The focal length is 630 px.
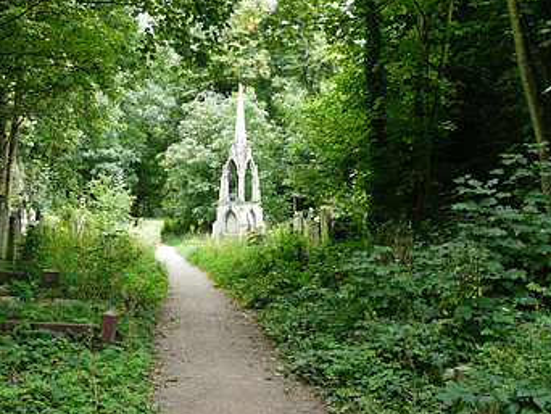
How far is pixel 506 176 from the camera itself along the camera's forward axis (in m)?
10.3

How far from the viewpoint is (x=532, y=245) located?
599cm

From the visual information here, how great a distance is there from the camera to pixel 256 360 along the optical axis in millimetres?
7811

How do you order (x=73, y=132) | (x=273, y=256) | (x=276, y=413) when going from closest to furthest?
(x=276, y=413) < (x=273, y=256) < (x=73, y=132)

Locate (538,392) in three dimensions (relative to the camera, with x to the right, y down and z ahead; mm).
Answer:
(1447, 1015, 3827)

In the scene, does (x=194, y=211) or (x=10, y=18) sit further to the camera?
(x=194, y=211)

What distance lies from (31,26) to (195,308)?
579 centimetres

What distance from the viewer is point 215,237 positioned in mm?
26548

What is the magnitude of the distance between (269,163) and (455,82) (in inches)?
863

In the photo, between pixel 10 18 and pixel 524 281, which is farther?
pixel 10 18

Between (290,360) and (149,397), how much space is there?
2.27m

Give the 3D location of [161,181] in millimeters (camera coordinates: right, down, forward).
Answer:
(-8028, -1819, 43861)

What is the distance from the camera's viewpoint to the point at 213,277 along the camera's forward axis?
1677cm

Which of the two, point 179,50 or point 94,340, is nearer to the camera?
point 94,340

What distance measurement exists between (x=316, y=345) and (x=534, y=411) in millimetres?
3949

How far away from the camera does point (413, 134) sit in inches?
451

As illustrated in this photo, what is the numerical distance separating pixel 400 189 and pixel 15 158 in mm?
9750

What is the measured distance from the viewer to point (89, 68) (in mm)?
10168

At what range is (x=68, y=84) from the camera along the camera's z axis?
459 inches

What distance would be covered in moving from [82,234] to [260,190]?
54.8ft

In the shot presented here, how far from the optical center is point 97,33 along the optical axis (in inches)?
392

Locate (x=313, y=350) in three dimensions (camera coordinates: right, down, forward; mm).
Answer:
(397, 1583, 7345)

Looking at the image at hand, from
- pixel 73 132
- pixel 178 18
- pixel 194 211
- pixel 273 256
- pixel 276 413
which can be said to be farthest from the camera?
pixel 194 211
